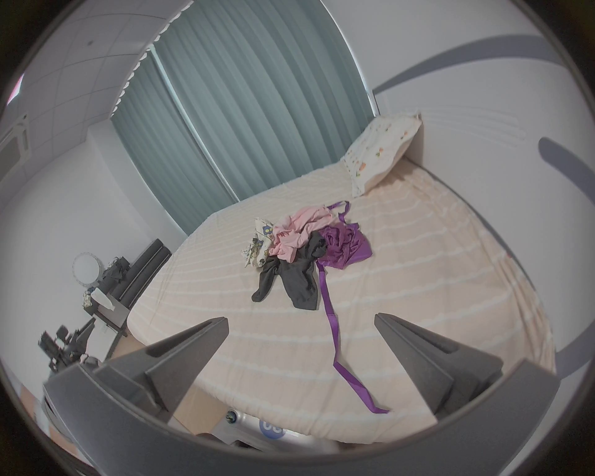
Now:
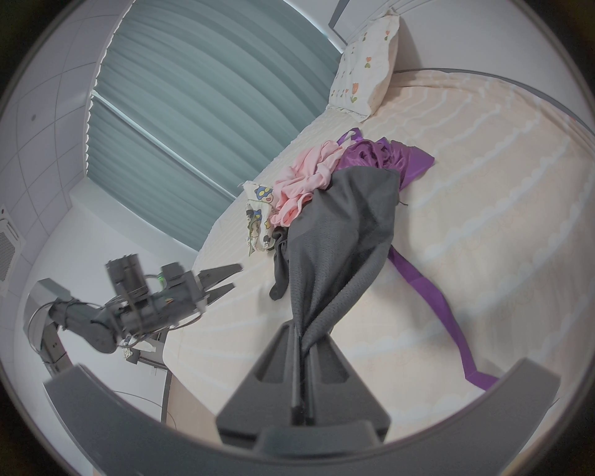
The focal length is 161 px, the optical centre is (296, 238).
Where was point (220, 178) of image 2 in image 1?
[231, 177]
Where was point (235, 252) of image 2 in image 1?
[228, 255]
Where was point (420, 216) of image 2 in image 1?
[347, 284]
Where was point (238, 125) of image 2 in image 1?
[264, 141]
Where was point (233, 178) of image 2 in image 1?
[243, 182]
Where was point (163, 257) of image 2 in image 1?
[151, 226]
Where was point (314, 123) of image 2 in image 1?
[326, 169]
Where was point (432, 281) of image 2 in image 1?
[336, 317]
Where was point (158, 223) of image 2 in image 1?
[158, 192]
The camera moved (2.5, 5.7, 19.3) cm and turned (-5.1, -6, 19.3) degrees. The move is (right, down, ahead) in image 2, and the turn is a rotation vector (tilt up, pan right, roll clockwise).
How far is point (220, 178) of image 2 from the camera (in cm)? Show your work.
Match in image 1: (231, 177)
Lens distortion: too large to triangulate
Estimated depth: about 167.4 cm
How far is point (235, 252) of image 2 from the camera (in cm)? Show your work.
Match in image 1: (228, 255)
Lens distortion: small
Corrected for the turn = (228, 255) rotated by (5.1, 6, -19.3) degrees = (254, 258)
Parallax in x = 254 - 235 = 19 px
Pixels from centre = 254 - 296 = -42 px
Depth = (focal length * move right - pixels from centre * move ahead) / parallax = (161 * 2.5 - (-42) * 19.3) / 19 = (402.5 - (-810.6)) / 19 = 1213.1 / 19 = 63.8 cm
